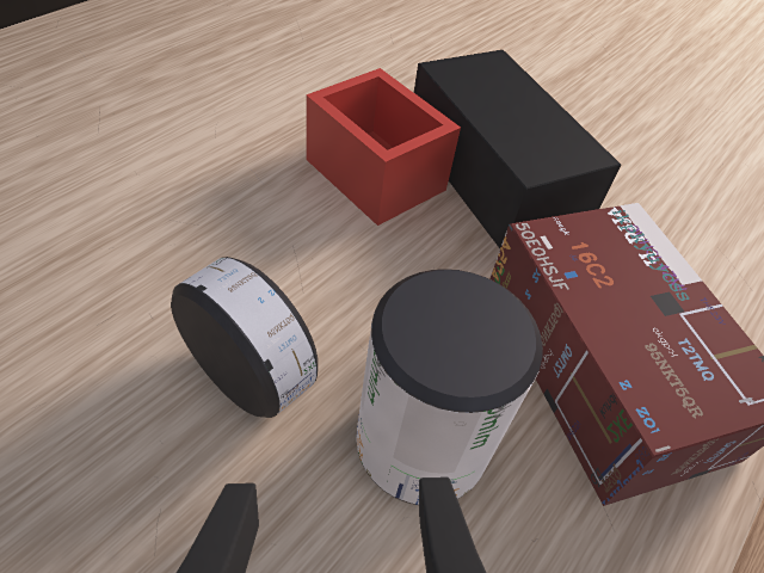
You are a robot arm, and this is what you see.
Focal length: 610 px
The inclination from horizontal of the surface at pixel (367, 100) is 90°.
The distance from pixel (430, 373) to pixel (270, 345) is 8.5 centimetres.
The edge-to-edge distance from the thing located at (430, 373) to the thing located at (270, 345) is 2.5 centimetres.
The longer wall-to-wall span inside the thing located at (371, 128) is 7.4 centimetres.
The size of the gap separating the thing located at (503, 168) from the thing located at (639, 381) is 2.8 centimetres.
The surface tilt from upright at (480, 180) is 0°.
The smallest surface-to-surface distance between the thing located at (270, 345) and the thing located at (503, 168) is 18.0 centimetres.
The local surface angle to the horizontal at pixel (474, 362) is 0°.
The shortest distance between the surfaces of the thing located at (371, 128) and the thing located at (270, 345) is 13.3 centimetres.
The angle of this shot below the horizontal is 50°.
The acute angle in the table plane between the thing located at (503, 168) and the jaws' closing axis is 67°.
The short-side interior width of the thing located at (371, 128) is 5.3 centimetres.
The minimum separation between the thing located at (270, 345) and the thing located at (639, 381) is 13.4 centimetres.
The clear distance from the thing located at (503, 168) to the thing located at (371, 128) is 0.7 centimetres.
